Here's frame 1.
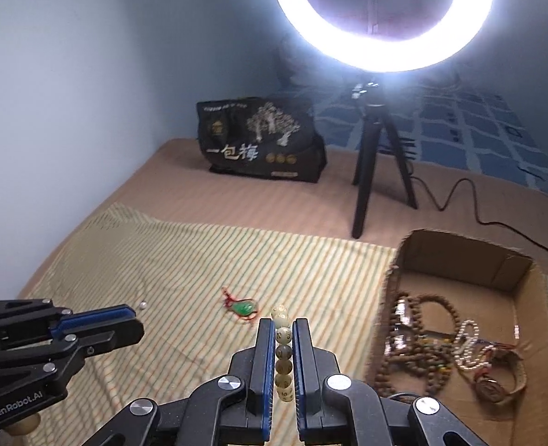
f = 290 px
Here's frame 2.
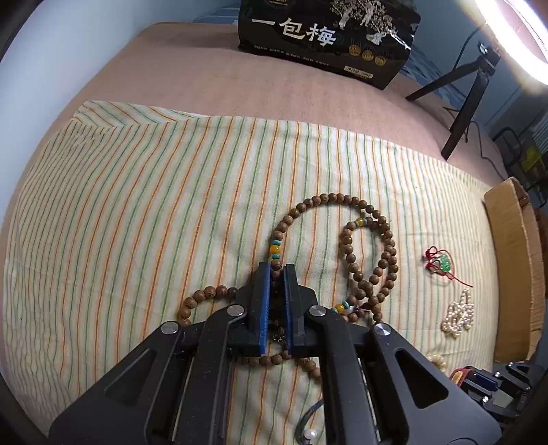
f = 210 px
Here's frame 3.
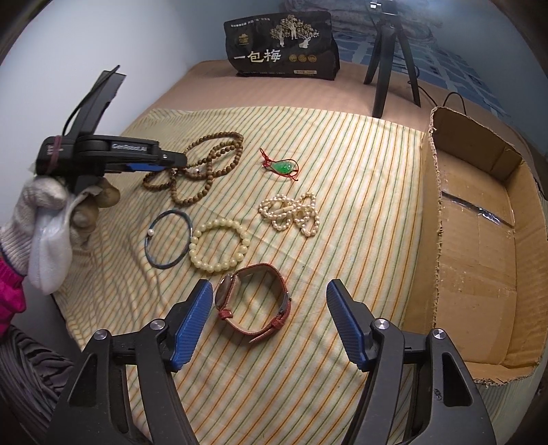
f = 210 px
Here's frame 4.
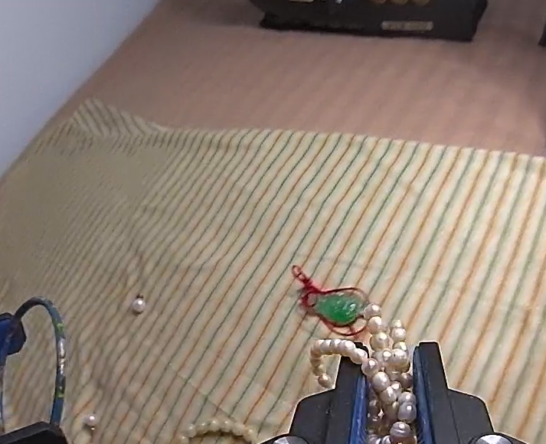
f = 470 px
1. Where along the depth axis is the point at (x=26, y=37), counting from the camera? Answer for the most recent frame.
around 19.1 inches
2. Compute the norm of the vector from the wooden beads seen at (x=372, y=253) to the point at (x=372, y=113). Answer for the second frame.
around 6.8 inches
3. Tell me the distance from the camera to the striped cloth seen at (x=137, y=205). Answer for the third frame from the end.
around 4.6 inches
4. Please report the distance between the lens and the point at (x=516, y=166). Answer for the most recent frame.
around 10.3 inches
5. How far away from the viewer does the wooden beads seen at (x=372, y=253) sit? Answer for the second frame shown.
around 5.3 inches
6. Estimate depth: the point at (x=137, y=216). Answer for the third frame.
around 9.5 inches
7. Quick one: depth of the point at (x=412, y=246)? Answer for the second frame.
around 5.6 inches
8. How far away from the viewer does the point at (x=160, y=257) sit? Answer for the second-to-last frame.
around 8.1 inches
